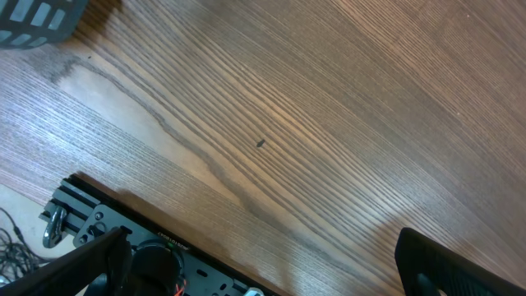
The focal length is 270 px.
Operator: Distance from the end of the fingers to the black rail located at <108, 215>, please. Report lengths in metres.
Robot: Around 0.297 m.
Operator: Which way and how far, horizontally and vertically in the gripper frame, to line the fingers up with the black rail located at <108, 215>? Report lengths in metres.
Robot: Left by 0.188 m and down by 0.141 m.
